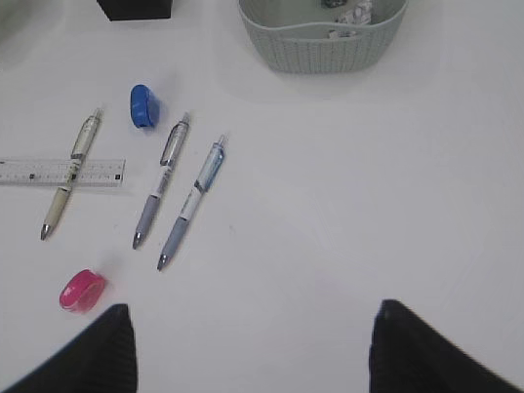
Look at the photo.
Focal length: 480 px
Pointing the fingers straight at the basket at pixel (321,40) calls for a shift of 69 millimeters right and 38 millimeters up.
Ignoring sideways offset, the pink sharpener at pixel (83,291) is ahead of the fingertips along the gripper's axis by 278 millimeters.
To reach the ruler, the hand has to go left.
The distance from the fingertips to the blue sharpener at pixel (143,106) is 396 millimeters.
